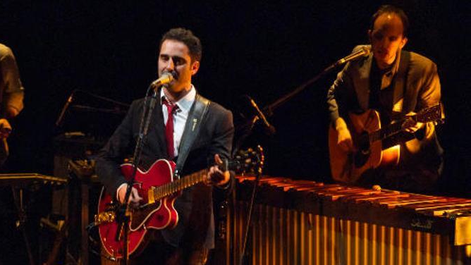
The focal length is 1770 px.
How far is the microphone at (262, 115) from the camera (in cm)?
964.1
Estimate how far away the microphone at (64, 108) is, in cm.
1308.6
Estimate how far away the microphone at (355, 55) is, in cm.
1026.6
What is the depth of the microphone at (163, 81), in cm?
827.3
